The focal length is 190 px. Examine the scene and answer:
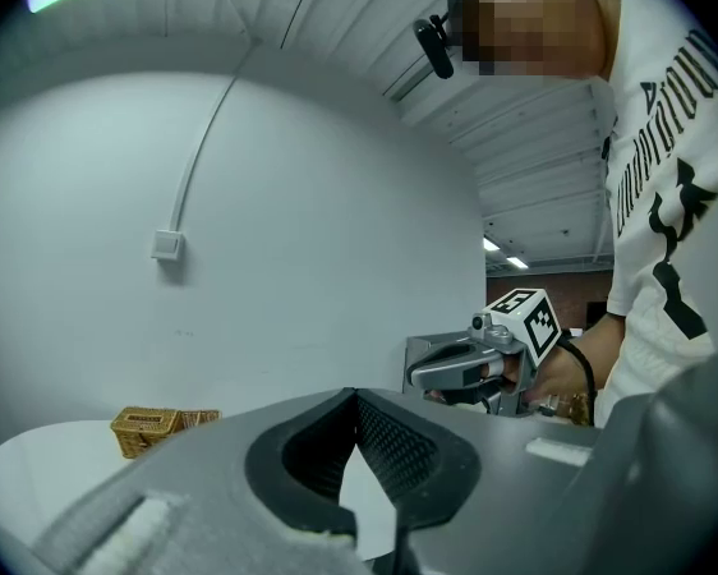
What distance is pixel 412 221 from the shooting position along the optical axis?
1053 mm

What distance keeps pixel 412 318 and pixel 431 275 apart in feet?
0.983

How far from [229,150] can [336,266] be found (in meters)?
0.640

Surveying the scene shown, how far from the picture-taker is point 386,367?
917 mm

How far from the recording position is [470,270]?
140.5 centimetres

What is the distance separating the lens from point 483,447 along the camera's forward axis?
0.144ft

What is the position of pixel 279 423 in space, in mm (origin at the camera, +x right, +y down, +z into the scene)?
(-30, 52, 61)

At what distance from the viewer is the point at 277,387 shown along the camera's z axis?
63.7cm

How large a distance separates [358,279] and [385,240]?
25.2 cm

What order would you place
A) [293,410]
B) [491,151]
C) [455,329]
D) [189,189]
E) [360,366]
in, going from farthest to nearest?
1. [491,151]
2. [455,329]
3. [360,366]
4. [189,189]
5. [293,410]

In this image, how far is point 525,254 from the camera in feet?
13.228

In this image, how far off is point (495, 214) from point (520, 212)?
16.11 inches

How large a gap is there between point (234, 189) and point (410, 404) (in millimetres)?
805

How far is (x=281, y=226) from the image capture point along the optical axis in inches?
26.67

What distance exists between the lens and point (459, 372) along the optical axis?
0.592 feet

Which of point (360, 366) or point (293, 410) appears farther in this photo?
point (360, 366)

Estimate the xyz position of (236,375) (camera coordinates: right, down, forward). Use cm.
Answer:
(-42.7, 30.5, 56.5)

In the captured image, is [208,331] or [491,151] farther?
[491,151]

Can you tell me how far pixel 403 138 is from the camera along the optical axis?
108.2 centimetres

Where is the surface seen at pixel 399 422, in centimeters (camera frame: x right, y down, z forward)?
(1.7, 5.4, 6.7)

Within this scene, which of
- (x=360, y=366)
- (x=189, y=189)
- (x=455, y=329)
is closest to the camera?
(x=189, y=189)

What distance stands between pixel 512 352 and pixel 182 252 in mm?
830
